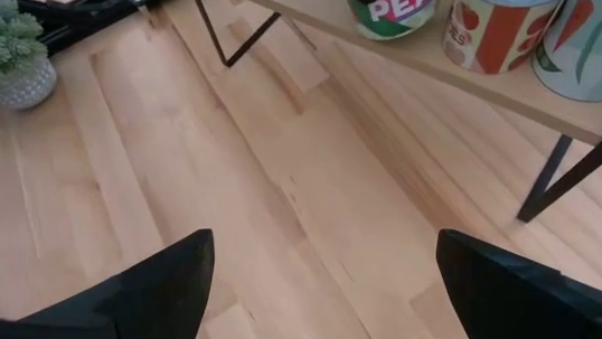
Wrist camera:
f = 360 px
| depth at the spot at (115, 257) | 15.7 inches |
| viewer distance to the spot at (299, 57) | 19.5 inches |
| range the spot at (299, 57) to the spot at (365, 84) | 4.0 inches |
| far object the spot at (539, 201) vs the spot at (231, 62) | the spot at (231, 62) |
| the spot at (365, 84) observed depth | 18.1 inches |
| the spot at (471, 139) distance from lens | 15.9 inches |
| viewer distance to the spot at (272, 233) | 15.2 inches |
